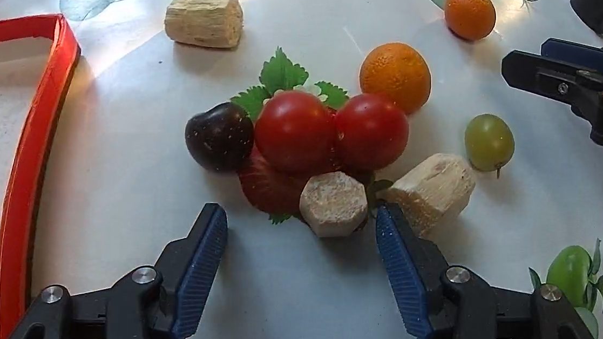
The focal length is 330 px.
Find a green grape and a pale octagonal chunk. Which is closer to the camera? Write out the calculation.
Green grape: at (489, 142), depth ~ 13.8 cm
Pale octagonal chunk: at (333, 212), depth ~ 11.5 cm
Compare the depths: 11.5 < 13.8
Answer: pale octagonal chunk
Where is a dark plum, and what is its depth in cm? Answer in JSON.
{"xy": [219, 137], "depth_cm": 12.2}
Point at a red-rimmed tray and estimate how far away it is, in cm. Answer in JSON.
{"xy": [20, 148], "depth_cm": 9.9}
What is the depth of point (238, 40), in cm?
17.4
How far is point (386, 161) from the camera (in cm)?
13.2
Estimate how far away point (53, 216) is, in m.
0.11
